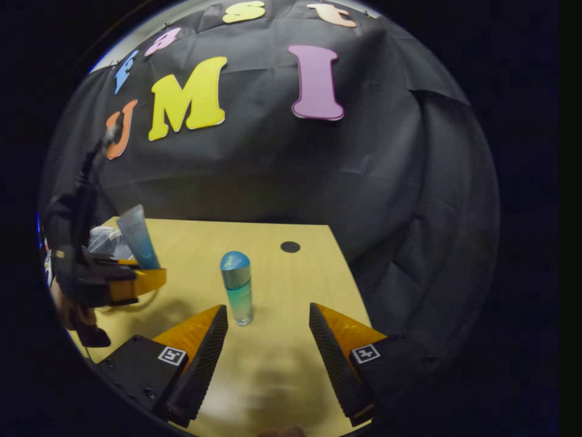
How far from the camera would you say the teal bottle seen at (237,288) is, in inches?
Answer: 8.7 in
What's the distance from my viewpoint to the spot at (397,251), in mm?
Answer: 802 mm
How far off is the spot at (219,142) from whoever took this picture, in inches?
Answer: 20.8 in
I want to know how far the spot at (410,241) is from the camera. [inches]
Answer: 29.0 in
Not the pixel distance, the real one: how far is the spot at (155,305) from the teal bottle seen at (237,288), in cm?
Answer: 23.1 cm
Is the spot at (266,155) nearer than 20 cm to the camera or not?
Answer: no
